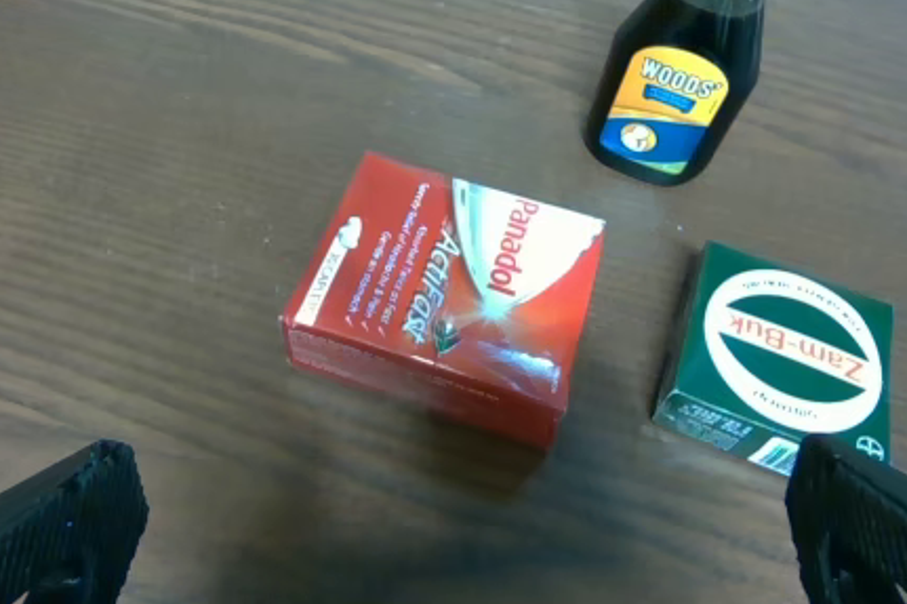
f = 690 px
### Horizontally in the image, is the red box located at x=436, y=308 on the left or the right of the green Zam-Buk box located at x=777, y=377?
left

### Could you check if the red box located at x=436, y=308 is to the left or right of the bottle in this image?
left

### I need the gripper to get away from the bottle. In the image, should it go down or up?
down

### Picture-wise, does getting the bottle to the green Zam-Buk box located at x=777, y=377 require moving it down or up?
down

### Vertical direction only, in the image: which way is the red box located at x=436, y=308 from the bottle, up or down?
down

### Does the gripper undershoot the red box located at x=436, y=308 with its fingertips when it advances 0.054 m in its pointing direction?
yes

